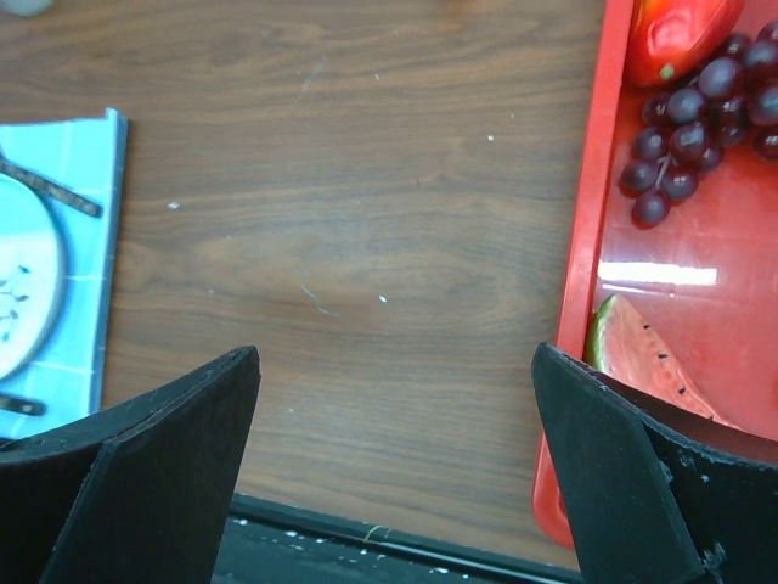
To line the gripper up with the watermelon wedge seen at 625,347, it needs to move 13.3 cm right.
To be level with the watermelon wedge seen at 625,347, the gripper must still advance 7.4 cm.
